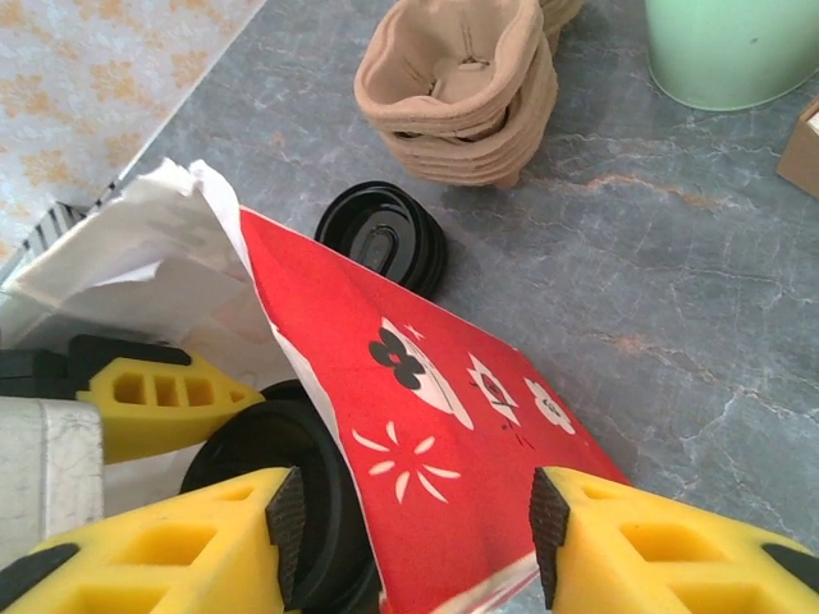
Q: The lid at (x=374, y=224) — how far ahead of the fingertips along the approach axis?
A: 28.2 centimetres or so.
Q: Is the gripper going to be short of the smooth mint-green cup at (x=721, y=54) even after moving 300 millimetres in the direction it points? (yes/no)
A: No.
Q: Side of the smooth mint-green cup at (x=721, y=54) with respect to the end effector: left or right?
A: I'm going with right.
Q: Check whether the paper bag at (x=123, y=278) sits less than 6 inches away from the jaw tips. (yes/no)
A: Yes.
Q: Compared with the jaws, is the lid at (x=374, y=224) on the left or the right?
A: Left, I think.
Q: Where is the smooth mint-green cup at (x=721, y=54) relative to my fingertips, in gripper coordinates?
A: Move the gripper 16.9 centimetres right, 7.6 centimetres up and 23.8 centimetres forward.
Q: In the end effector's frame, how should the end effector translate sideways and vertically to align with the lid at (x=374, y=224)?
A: To center the lid at (x=374, y=224) on the tool axis, the gripper moves 3.0 centimetres left and 3.5 centimetres down.
